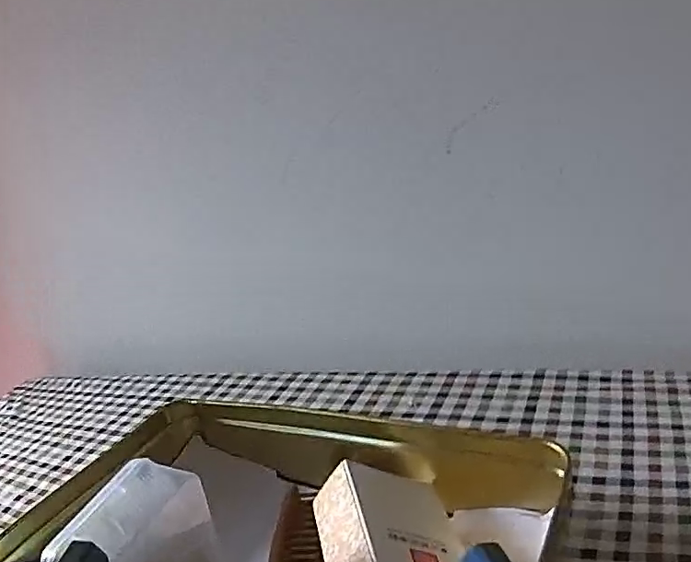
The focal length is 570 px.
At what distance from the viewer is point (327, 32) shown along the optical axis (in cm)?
40.0

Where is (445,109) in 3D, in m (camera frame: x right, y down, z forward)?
(0.074, -0.126, 0.396)

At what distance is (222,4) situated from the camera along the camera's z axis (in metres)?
0.412

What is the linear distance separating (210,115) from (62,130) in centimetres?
16.6

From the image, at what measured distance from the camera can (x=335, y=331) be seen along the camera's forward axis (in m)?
0.483

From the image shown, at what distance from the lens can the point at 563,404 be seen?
1.221ft

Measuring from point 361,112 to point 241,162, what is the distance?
0.356ft

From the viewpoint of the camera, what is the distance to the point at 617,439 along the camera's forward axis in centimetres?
32.1

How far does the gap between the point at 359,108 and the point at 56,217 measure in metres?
0.331

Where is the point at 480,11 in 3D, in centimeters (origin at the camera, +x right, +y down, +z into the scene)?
(9.8, -19.3, 36.2)

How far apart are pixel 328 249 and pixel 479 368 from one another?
0.156 meters

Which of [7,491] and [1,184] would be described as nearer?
[7,491]

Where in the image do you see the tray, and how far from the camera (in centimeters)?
(368, 432), 25.9 centimeters

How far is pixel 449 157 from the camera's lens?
16.02 inches

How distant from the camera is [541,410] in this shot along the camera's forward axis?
370 millimetres

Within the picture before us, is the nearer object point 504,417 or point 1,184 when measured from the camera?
point 504,417

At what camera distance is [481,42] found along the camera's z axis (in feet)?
1.213
